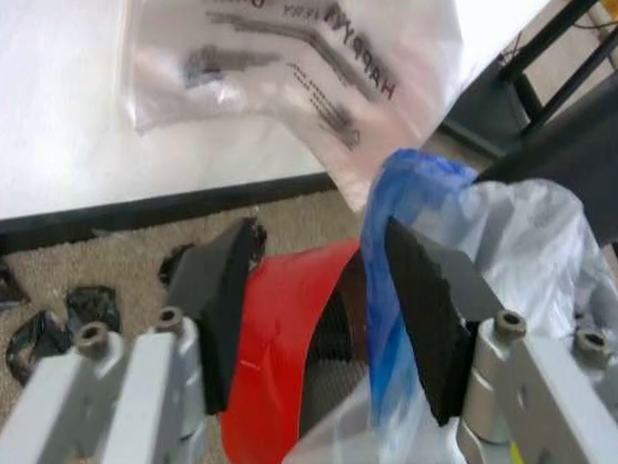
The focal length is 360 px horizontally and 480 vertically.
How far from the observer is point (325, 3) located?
0.344m

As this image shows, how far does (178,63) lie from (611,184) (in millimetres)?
785

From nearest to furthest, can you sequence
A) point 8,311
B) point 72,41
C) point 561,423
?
1. point 561,423
2. point 72,41
3. point 8,311

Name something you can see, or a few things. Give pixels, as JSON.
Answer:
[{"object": "bag", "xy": [537, 238]}]

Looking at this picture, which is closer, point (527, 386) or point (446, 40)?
point (527, 386)

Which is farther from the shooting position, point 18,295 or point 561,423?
point 18,295

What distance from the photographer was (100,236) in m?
0.462

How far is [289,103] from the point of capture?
1.393 feet

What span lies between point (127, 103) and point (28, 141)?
9.1cm

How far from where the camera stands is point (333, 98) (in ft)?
1.318

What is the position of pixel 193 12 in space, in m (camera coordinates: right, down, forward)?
(-0.093, -0.132, 0.288)

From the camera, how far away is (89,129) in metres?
0.331

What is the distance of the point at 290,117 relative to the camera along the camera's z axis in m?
0.433

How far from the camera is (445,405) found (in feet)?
0.324

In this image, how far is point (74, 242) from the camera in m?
0.445

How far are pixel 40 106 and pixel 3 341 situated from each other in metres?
0.222

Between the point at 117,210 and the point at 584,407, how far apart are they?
48.8cm

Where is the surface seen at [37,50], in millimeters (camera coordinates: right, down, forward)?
(-198, -99, 253)
